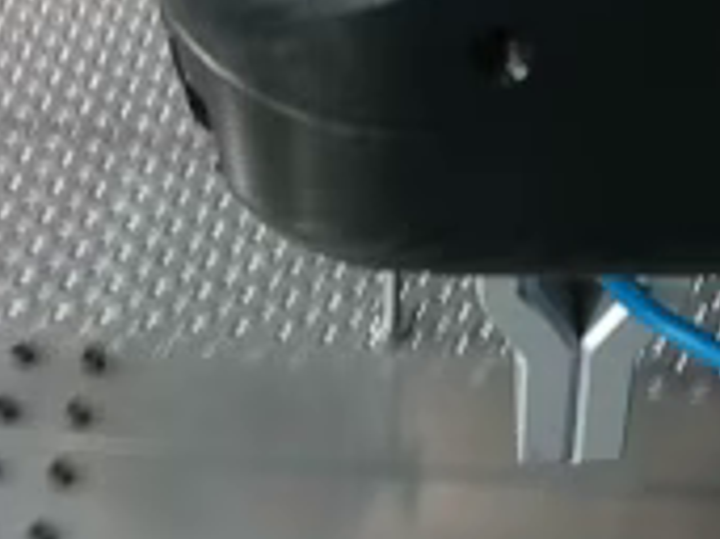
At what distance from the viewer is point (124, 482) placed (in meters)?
0.53

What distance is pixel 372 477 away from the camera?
52.6 cm

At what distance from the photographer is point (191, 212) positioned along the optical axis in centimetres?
63.3

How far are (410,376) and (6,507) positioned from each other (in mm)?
175

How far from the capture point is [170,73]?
2.310ft

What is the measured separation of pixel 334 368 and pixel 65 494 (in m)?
0.12

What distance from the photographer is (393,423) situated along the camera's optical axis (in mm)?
546

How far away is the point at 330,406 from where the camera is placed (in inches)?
21.76

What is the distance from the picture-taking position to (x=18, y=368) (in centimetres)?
56.6

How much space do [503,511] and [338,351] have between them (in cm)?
10.9

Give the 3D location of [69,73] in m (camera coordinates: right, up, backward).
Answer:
(-0.152, 0.103, -0.703)

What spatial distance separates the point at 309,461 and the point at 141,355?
0.306 ft

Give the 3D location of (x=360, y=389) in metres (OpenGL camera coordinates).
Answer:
(0.000, -0.052, -0.559)

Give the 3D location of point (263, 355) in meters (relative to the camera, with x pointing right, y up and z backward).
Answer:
(-0.043, -0.038, -0.571)

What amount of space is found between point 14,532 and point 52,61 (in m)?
0.29

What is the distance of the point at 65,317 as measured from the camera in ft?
1.92

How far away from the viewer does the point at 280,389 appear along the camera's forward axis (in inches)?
21.99

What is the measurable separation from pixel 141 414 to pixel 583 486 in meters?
0.19
